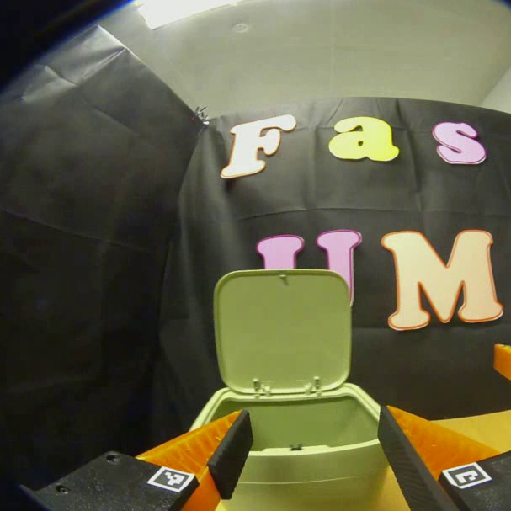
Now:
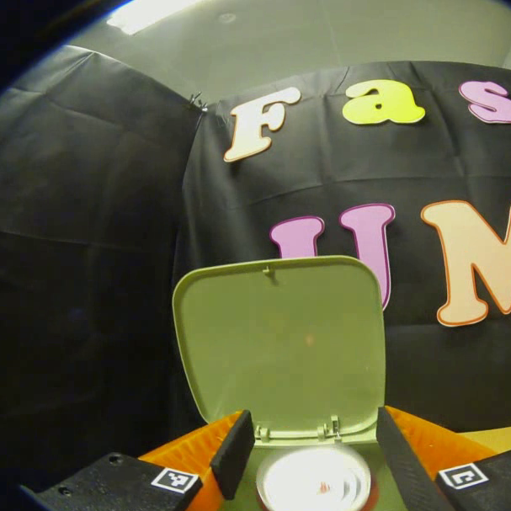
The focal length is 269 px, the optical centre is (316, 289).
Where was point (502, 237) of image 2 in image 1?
[445, 262]
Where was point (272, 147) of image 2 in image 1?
[265, 170]
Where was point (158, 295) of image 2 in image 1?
[150, 291]
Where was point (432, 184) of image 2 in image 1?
[394, 216]
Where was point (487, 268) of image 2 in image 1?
[430, 287]
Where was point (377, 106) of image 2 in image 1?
[359, 143]
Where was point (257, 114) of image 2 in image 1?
[254, 136]
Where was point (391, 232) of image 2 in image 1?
[356, 254]
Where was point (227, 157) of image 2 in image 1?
[224, 173]
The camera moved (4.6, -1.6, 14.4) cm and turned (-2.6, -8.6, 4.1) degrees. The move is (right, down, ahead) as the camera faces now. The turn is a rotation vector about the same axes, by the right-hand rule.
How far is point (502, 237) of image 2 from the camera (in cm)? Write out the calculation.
In image 1: (445, 262)
Lens distortion: too large to triangulate
Depth by eye ≈ 48.8 cm
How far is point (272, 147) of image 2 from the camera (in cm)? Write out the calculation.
In image 1: (265, 170)
Lens distortion: too large to triangulate
Depth by eye ≈ 69.5 cm
